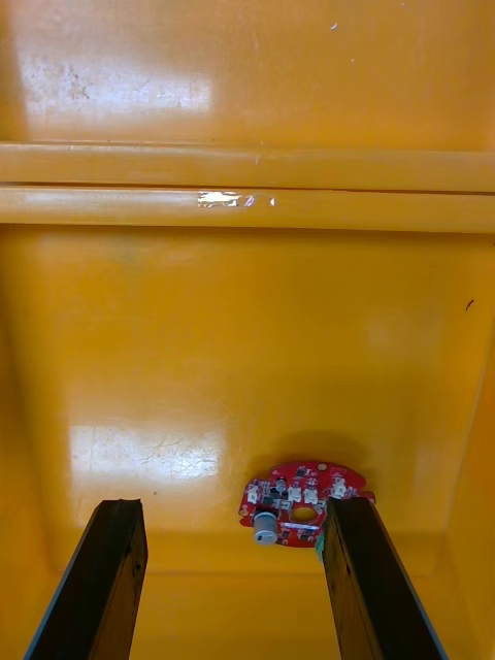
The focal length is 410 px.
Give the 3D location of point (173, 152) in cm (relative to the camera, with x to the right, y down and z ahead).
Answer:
(-2.5, -6.6, 15.8)

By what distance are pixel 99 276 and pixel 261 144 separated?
0.119 metres

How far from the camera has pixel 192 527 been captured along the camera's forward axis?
0.983 feet

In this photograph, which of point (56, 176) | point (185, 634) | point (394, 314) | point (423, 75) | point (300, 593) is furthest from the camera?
point (300, 593)

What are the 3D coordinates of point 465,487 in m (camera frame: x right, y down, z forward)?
(0.159, 0.116, 0.279)

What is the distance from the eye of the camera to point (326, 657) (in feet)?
0.882

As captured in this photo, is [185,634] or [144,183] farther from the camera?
[185,634]

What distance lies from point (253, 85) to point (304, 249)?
0.090 metres

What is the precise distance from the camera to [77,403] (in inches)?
10.50

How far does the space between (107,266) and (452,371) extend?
0.224 m

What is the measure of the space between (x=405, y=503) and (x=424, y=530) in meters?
0.031

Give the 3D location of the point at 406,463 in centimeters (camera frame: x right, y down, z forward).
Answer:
(11.8, 10.0, 28.1)

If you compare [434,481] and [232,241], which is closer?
[232,241]

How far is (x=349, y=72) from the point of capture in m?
0.205

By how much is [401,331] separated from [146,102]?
0.641ft

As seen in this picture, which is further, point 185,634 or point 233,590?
point 233,590

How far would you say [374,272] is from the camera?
23.8 cm

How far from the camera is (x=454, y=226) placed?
0.545 ft

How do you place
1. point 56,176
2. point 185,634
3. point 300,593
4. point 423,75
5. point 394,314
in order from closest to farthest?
point 56,176
point 423,75
point 394,314
point 185,634
point 300,593

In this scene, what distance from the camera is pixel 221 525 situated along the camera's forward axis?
0.980 feet

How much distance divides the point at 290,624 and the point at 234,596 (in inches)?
1.73

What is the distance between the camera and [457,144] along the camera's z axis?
0.215 meters

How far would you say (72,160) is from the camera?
0.159 metres
